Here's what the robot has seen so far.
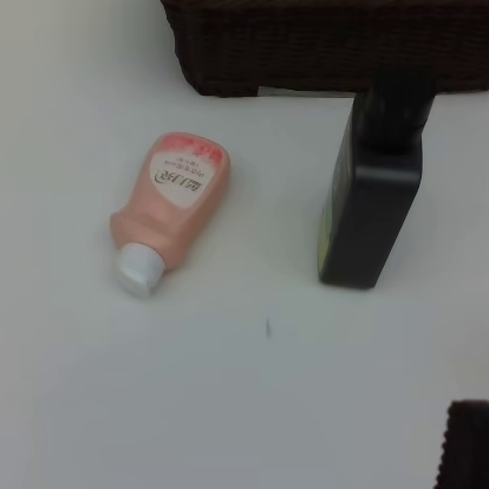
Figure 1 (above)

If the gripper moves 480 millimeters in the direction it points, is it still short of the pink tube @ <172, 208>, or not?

no

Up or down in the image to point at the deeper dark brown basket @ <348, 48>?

up

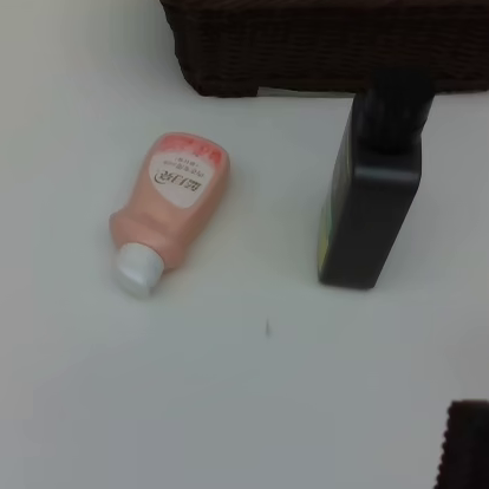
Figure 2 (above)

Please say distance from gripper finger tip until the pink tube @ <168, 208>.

309 millimeters

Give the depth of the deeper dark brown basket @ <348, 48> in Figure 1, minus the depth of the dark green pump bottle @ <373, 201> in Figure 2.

130 millimeters

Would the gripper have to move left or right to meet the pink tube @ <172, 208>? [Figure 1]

left

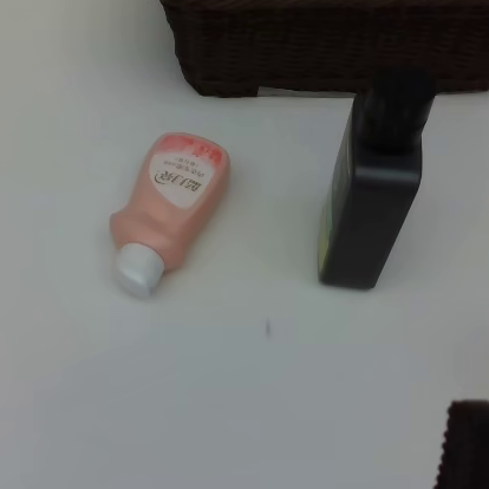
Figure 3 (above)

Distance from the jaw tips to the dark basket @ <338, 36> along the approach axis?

392 millimeters

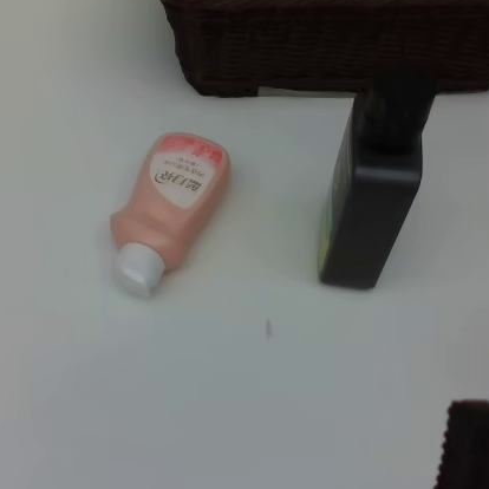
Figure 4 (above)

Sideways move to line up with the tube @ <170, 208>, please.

left by 13 millimeters

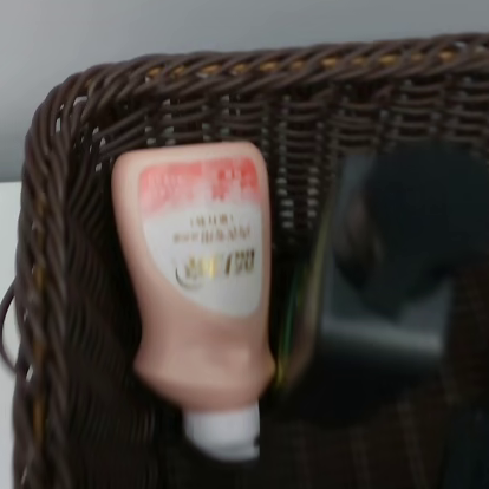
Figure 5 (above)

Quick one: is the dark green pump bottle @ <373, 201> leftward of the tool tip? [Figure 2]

no

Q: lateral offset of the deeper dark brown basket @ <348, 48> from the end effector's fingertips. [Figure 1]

right by 106 millimeters

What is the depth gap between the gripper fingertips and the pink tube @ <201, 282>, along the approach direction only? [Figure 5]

116 millimeters

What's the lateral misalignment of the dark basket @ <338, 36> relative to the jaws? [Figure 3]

right by 97 millimeters

